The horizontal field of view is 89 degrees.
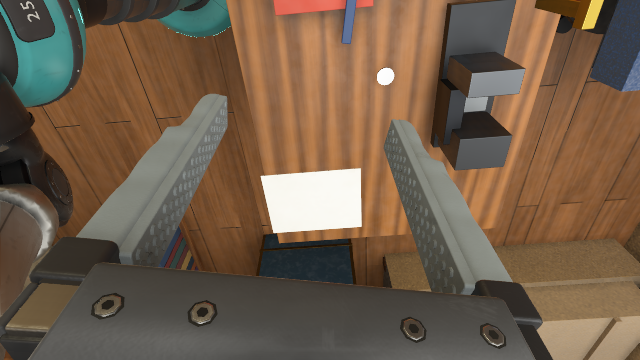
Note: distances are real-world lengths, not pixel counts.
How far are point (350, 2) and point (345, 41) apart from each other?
2.86 inches

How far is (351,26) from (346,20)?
0.02 meters

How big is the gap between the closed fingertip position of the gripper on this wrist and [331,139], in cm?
69.8

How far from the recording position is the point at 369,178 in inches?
36.66

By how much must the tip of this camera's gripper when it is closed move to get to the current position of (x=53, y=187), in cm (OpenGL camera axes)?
(-29.4, -3.7, -20.4)

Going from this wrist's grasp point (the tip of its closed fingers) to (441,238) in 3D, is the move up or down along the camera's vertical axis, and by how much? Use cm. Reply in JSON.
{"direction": "down", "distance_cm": 4.6}

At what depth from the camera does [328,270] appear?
5.950 feet

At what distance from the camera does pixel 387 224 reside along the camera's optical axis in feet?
3.39

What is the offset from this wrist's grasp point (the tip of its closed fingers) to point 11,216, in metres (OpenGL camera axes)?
(-0.273, -0.062, -0.131)

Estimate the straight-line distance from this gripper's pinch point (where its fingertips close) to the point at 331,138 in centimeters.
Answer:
69.7

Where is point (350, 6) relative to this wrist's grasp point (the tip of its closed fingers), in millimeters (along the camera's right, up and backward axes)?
(66, 315, -486)

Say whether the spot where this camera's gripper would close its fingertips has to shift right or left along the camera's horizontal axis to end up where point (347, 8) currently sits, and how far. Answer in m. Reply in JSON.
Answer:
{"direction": "right", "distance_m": 0.060}

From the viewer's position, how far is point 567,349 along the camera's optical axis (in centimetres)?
194.7

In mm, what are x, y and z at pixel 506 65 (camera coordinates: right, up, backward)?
(359, 221, -633)

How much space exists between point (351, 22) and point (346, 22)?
0.01 metres

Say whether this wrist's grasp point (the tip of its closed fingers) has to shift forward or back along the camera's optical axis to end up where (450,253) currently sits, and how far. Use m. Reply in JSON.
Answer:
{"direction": "back", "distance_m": 0.073}

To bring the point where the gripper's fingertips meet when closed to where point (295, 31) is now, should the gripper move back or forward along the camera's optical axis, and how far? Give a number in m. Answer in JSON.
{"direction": "forward", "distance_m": 0.543}

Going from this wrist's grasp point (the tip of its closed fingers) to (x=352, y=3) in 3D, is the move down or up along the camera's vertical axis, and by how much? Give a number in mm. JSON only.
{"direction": "up", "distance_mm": 320}

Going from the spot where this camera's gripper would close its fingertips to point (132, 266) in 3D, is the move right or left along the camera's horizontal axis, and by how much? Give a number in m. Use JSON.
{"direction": "left", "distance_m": 0.029}

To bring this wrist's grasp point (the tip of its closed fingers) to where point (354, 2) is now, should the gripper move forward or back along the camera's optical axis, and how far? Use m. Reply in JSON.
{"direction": "forward", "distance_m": 0.482}
